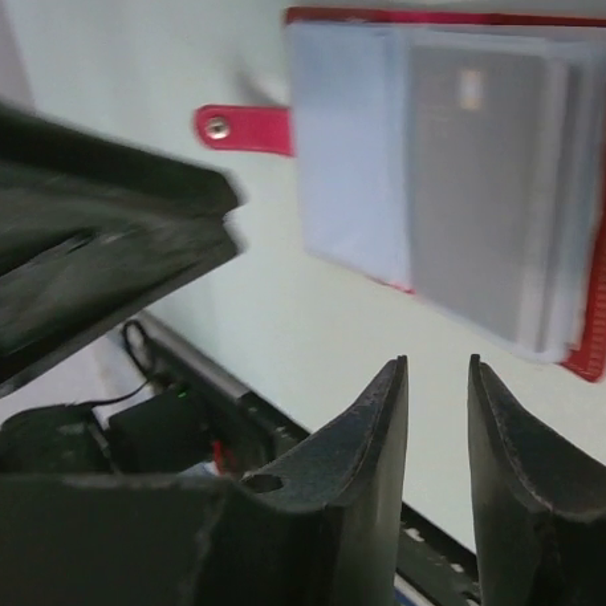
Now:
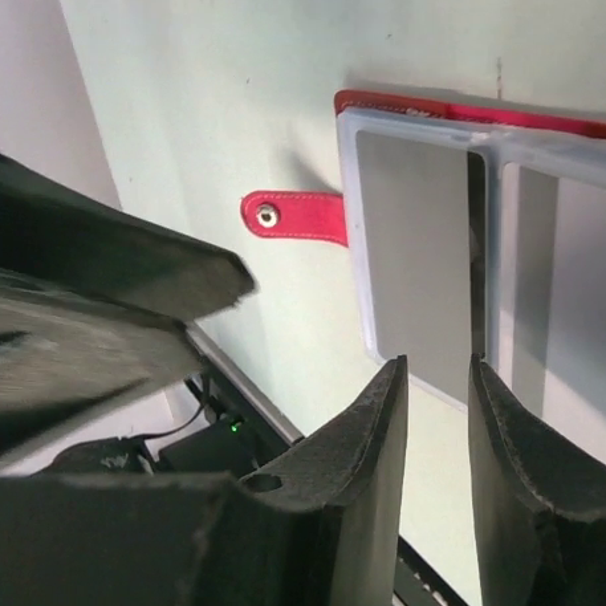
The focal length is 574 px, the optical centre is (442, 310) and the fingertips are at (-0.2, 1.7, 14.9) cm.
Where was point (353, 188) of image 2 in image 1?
[298, 102]
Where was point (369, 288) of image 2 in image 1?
[310, 194]
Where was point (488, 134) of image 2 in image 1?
[408, 28]
